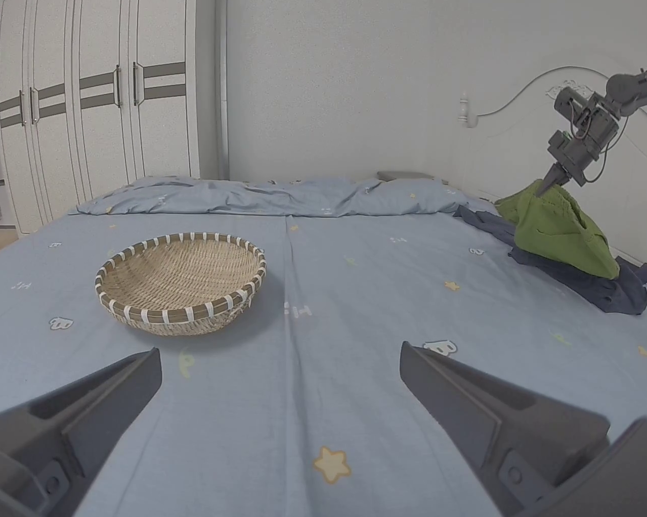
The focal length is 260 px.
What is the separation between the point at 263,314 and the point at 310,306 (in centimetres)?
8.1

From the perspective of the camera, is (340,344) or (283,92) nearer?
(340,344)

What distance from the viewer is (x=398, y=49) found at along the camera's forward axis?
62.30 inches

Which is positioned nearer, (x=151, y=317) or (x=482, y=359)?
(x=151, y=317)

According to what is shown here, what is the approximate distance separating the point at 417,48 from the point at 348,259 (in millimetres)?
1982

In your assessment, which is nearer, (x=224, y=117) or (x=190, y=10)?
(x=190, y=10)

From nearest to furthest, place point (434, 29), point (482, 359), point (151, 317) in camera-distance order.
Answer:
point (151, 317) < point (482, 359) < point (434, 29)

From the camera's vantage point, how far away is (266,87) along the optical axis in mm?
1557

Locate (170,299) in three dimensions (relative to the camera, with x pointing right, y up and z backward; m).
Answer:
(-0.261, -0.077, -0.406)

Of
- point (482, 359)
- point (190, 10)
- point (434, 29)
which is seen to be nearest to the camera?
point (482, 359)

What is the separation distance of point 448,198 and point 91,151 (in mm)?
1887

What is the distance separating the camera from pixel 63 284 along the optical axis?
38.7cm

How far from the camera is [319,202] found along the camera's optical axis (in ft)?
3.02

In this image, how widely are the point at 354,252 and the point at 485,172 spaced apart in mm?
1111

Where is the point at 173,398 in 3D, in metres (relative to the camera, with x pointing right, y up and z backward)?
(-0.165, -0.169, -0.256)

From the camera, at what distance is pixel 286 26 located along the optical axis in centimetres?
137.9

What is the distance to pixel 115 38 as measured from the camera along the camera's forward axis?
81.6 centimetres

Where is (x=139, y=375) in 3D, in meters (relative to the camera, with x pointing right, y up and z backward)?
(-0.061, -0.043, -0.074)

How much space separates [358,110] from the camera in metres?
1.75

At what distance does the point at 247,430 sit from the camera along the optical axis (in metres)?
0.24

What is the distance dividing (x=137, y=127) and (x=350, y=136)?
143.9 cm

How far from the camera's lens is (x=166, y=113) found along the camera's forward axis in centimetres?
108.4

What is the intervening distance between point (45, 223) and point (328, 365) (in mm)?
2098
